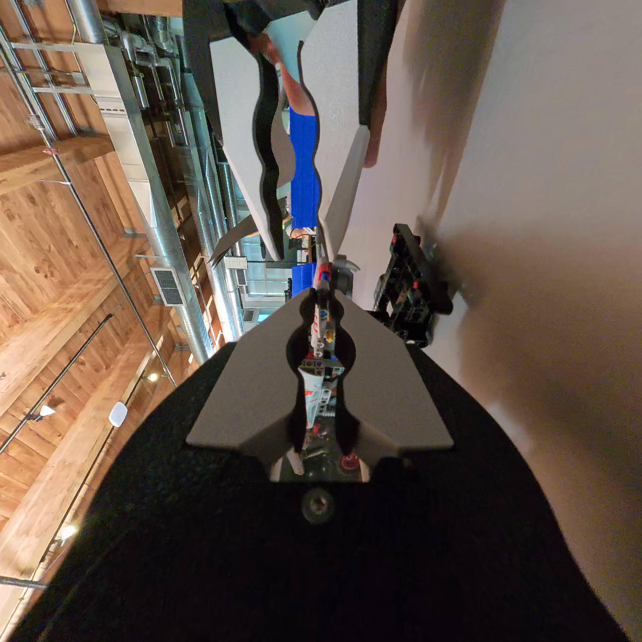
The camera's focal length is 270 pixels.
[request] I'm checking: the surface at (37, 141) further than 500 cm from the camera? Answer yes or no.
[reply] No.
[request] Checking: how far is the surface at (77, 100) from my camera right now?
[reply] The depth is 305.9 cm.
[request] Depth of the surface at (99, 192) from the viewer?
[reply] 351.2 cm.
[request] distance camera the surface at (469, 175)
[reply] It's roughly 12.9 cm from the lens.
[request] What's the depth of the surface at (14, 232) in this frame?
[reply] Roughly 247.8 cm.
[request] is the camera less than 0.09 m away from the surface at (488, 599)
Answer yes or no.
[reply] Yes.
